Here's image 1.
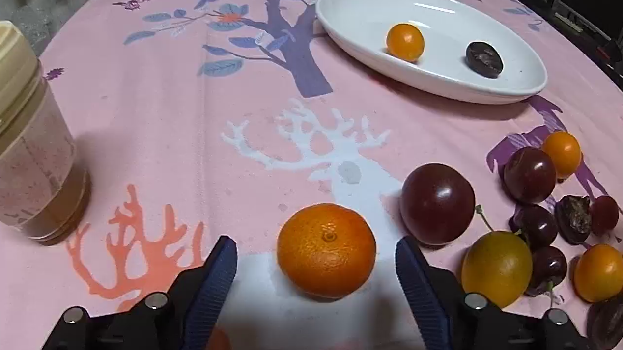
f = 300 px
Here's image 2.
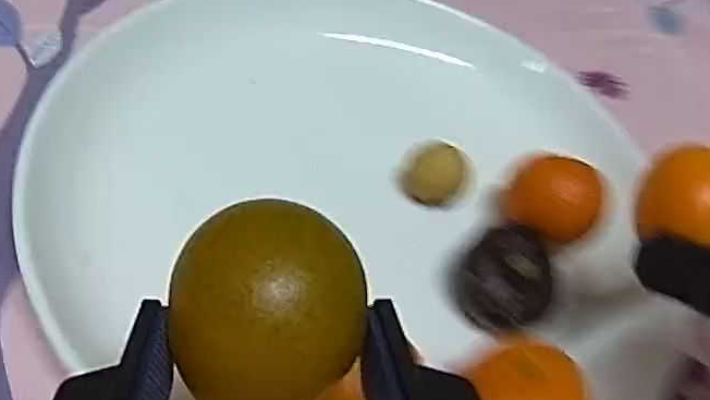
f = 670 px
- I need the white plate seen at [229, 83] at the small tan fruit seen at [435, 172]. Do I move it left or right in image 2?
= right
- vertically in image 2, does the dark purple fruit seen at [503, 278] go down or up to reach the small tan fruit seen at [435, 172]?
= up
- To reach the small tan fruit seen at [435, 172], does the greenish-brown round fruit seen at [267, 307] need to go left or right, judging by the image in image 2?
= right
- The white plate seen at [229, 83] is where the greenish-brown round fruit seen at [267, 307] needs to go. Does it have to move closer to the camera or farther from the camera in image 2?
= farther
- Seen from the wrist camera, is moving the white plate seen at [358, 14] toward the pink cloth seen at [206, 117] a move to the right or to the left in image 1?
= left
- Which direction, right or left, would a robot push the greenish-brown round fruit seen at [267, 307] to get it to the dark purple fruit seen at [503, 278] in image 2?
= right
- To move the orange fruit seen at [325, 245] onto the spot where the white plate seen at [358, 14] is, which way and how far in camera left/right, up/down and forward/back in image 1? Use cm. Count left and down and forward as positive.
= -4.6, -20.6, 19.7
